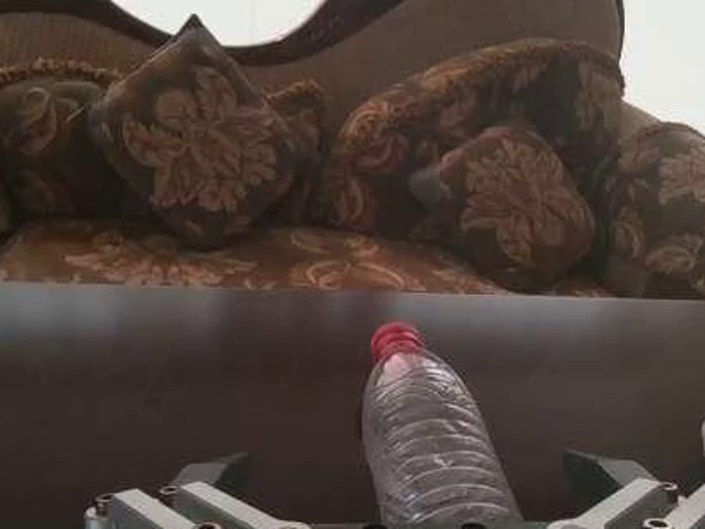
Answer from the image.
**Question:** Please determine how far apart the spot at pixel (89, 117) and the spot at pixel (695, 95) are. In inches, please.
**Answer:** They're about 92.4 inches apart.

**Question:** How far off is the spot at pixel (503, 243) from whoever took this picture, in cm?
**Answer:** Estimated at 141.7 centimetres.

